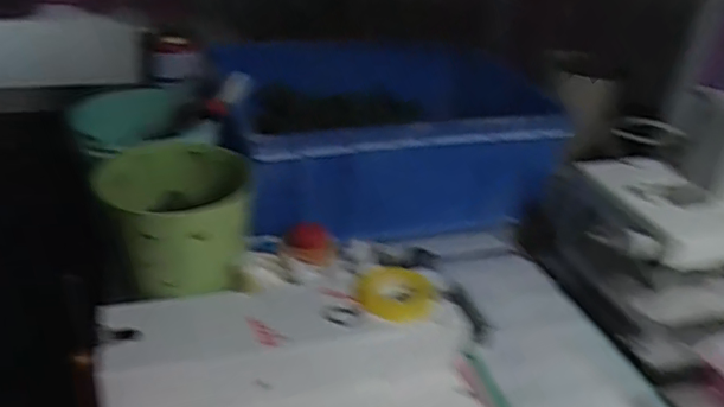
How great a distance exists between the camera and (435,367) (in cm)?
49.5

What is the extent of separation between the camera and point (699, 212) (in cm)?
52.8

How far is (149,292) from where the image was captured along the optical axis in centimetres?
49.0

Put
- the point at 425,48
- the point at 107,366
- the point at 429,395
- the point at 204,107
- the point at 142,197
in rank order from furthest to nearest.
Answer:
the point at 425,48
the point at 204,107
the point at 142,197
the point at 429,395
the point at 107,366

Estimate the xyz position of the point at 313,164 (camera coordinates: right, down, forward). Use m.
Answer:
(-0.043, -0.034, 0.589)

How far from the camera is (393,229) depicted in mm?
687

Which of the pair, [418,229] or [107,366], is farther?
[418,229]

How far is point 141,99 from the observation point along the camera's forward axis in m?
0.660

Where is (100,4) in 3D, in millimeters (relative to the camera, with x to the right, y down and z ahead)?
(-486, -369, 1239)

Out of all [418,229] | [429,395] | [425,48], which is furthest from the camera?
[425,48]

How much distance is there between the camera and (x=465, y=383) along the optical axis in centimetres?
49.5

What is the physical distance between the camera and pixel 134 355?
44.5cm

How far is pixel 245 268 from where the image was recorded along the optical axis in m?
0.516

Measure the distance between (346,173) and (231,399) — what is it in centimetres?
23.6

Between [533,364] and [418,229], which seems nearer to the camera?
[533,364]

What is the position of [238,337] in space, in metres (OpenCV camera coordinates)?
(-0.086, 0.093, 0.466)

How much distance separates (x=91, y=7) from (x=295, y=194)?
0.838 metres

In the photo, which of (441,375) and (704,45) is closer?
(441,375)

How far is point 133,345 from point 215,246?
0.288 feet

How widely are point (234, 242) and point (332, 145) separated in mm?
134

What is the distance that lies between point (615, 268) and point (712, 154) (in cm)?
12.2

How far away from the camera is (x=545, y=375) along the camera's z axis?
50.2 centimetres

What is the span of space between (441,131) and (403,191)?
7.3cm
